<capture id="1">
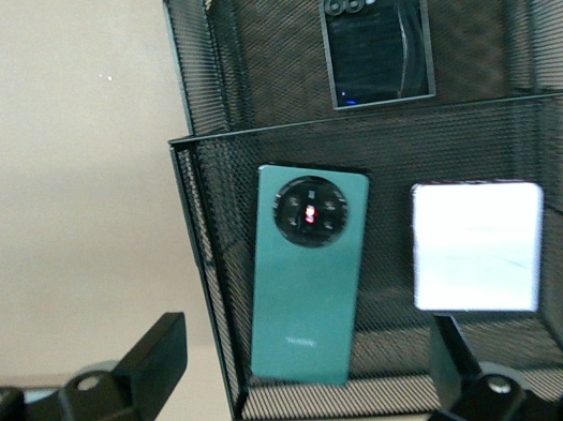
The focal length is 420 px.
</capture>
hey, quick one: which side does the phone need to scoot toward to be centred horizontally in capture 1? left
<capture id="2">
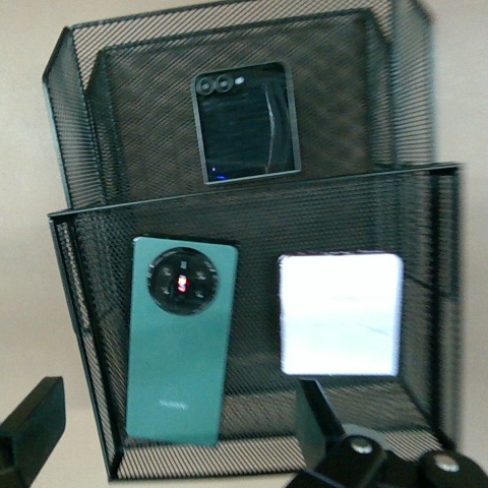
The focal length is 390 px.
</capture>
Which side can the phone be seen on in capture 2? right
